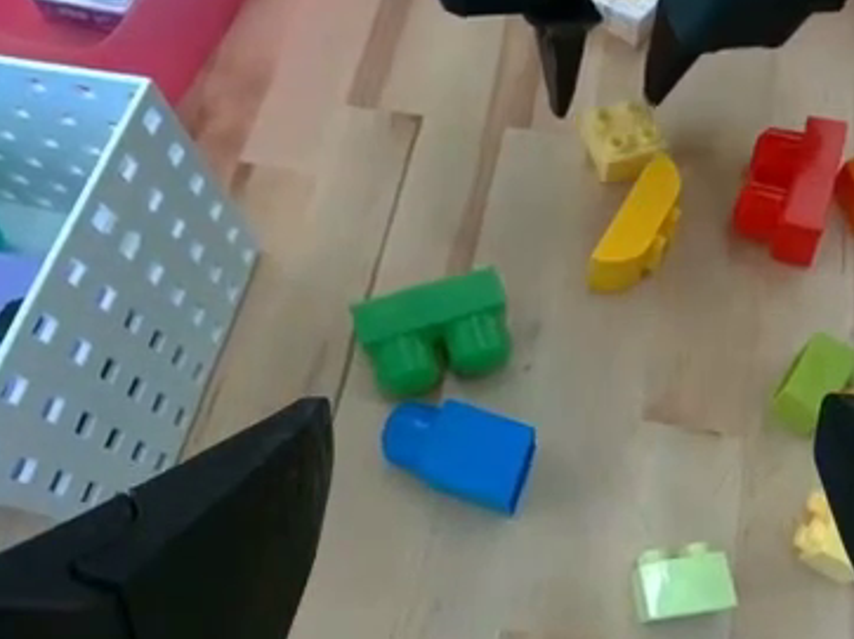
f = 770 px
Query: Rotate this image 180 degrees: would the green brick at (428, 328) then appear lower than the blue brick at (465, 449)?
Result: yes
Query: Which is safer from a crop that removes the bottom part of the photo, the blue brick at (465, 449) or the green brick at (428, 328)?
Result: the green brick
